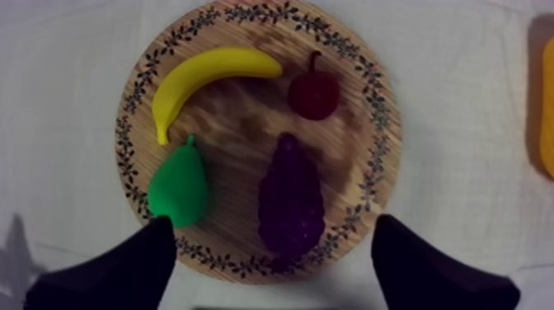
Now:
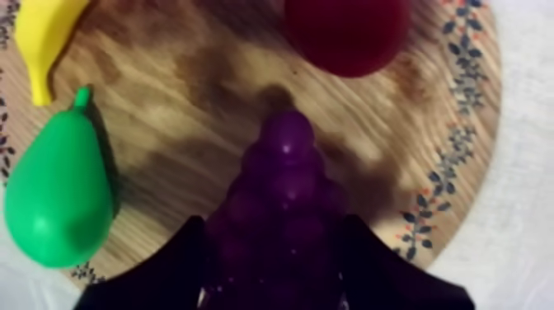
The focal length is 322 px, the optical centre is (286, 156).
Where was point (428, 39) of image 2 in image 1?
[355, 97]
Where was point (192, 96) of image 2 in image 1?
[249, 136]
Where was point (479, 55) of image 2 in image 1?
[383, 100]
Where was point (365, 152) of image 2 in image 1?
[333, 156]
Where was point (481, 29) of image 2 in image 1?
[382, 87]
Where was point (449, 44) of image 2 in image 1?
[366, 98]
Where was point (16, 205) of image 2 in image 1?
[162, 188]
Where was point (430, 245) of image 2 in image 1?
[377, 201]
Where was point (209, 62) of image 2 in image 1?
[256, 120]
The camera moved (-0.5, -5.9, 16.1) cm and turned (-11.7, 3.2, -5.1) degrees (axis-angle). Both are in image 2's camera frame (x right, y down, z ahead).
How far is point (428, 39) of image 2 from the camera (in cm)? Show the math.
Match in image 1: (355, 97)
Lens distortion: too large to triangulate
Depth by eye ≈ 12.6 cm
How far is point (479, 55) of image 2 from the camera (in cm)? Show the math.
Match in image 1: (383, 100)
Lens distortion: too large to triangulate
Depth by eye ≈ 12.5 cm
